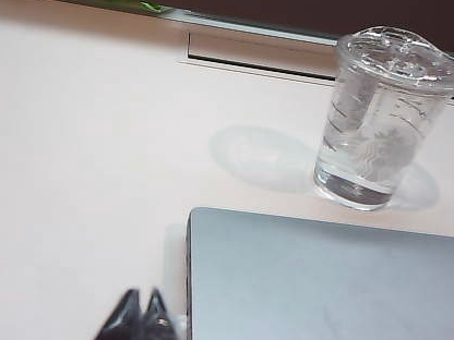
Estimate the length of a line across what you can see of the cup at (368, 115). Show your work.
Real span ≈ 14.3 cm
Edges: (318, 188), (422, 37)
Apparent span = √((422 - 318)² + (188 - 37)²) = 183 px
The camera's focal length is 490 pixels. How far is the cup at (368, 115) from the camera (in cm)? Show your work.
Distance from the camera = focal length · real span / apparent span = 490 · 14.3 / 183 = 38.3 cm
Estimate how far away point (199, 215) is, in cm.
33.2
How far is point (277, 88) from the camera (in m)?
0.577
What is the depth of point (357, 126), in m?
0.364
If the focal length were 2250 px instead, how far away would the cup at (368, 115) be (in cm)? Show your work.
Distance from the camera = focal length · real span / apparent span = 2250 · 14.3 / 183 = 175.8 cm
